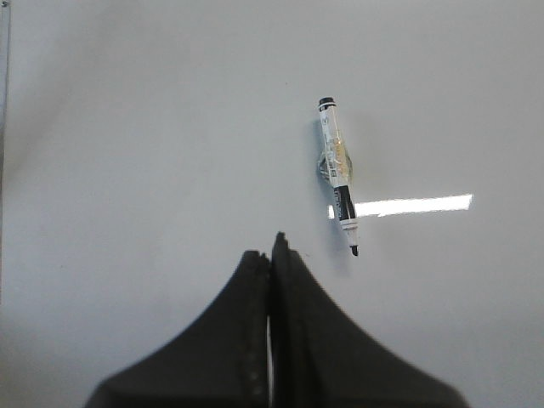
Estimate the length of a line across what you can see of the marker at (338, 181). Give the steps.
True size: about 13.3 cm
Edge pixels: (318, 104), (357, 251)
Size in the image = sqrt((357 - 318)^2 + (251 - 104)^2) = 152 px
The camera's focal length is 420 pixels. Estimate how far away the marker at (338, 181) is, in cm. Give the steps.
Distance = focal length * true size / size in the image = 420 * 13.3 / 152 = 36.8 cm
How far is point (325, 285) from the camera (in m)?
0.355
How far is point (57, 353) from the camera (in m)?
0.358
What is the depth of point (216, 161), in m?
0.378
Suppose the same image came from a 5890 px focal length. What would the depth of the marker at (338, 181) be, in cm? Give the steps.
Distance = focal length * true size / size in the image = 5890 * 13.3 / 152 = 515.4 cm
